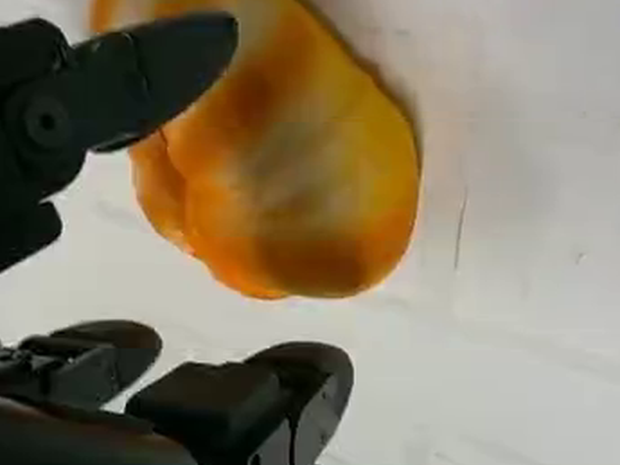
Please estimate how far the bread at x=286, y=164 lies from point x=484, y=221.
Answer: 74 millimeters
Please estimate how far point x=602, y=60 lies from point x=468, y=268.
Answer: 86 millimeters
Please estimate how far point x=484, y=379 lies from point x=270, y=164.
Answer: 150 millimeters
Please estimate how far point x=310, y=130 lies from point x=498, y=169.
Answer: 60 millimeters
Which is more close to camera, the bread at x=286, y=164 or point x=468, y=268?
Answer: The bread at x=286, y=164
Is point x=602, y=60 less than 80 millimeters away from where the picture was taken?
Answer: Nope
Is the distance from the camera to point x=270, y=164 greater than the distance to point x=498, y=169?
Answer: Nope
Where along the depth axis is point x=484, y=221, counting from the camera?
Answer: 220 millimeters
